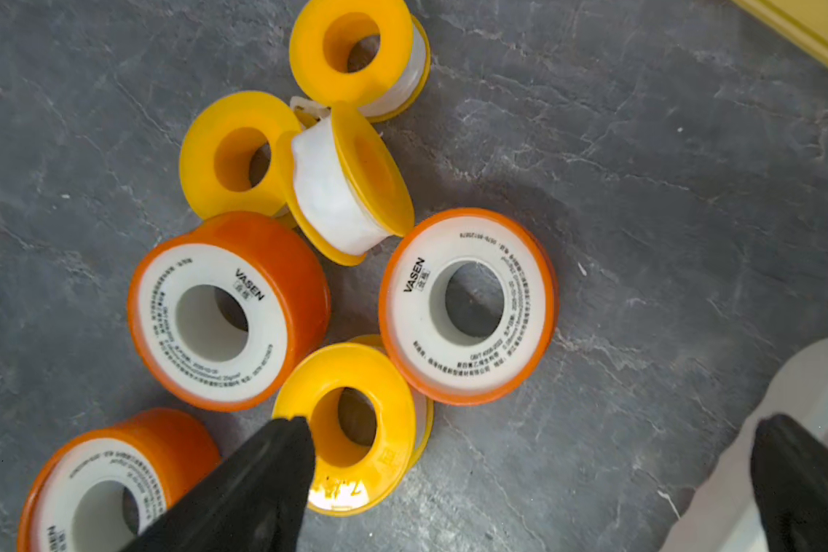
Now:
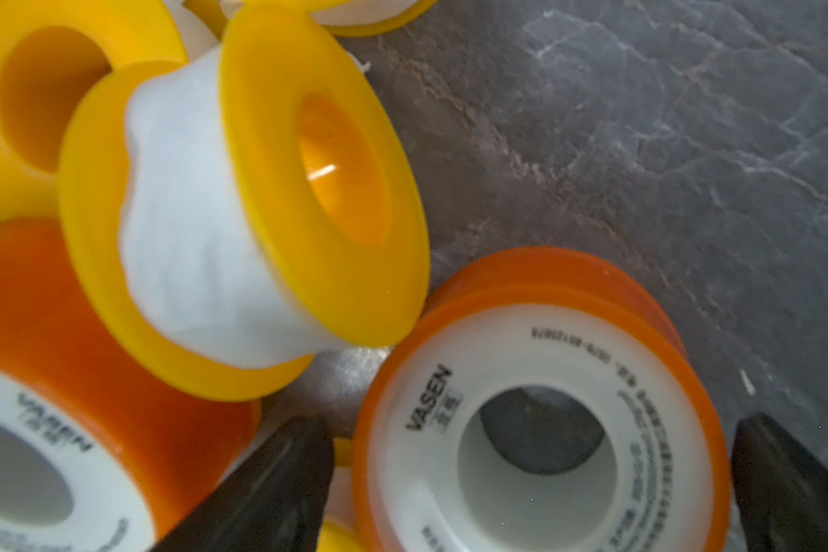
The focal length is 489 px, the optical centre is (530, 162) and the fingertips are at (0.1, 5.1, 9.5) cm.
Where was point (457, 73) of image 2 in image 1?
[425, 133]
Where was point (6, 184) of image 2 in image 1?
[217, 199]
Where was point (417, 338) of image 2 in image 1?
[406, 244]
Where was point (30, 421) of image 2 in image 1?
[238, 286]
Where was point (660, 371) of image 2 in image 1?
[520, 245]
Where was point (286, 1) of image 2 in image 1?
[347, 101]
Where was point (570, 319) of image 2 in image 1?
[477, 224]
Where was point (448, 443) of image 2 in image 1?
[424, 295]
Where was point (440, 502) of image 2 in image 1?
[421, 327]
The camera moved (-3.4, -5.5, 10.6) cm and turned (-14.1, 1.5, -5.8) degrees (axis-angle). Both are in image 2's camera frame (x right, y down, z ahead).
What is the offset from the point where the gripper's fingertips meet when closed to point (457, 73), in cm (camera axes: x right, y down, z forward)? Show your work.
Match in image 1: (425, 133)
Lens distortion: small
With the camera's turn undone = (425, 133) rotated by (14.1, -1.5, 5.8) degrees = (416, -5)
Shift in y = -5 - 73 = -78 px
Pixels from centre = -5 - 162 = -167 px
Depth = (focal length * move down - pixels from centre * move ahead) / shift = (489 * (-5.5) - (-167) * 10.6) / (-78) = (-2689.5 - (-1770.2)) / (-78) = -919.3 / (-78) = 11.8 cm
Right of the camera ≈ -1.8 cm
Down from the camera ≈ -2.0 cm
From the fingertips = (right, down, depth) - fingertips = (-1.8, -2.0, 11.8) - (0.1, 5.1, 9.5) = (-1.9, -7.1, 2.3) cm
Between the fingers? no
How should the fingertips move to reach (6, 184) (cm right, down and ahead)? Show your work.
Match in image 1: (217, 199)
Lens distortion: small
With the camera's turn undone = (217, 199) rotated by (14.1, -1.5, 5.8) degrees = (196, 43)
Shift in x = 196 - 6 = 190 px
Pixels from centre = 196 - 530 = -334 px
Depth = (focal length * move right - pixels from centre * move ahead) / shift = (489 * (-3.4) - (-334) * 10.6) / 190 = (-1662.6 - (-3540.4)) / 190 = 1877.8 / 190 = 9.9 cm
Right of the camera = (x - centre x) * depth / focal length = (6 - 530) * 9.9 / 489 = -10.6 cm
Down from the camera = (y - centre y) * depth / focal length = (184 - 162) * 9.9 / 489 = 0.4 cm
From the fingertips = (right, down, depth) - fingertips = (-10.6, 0.4, 9.9) - (0.1, 5.1, 9.5) = (-10.7, -4.7, 0.4) cm
Between the fingers? no
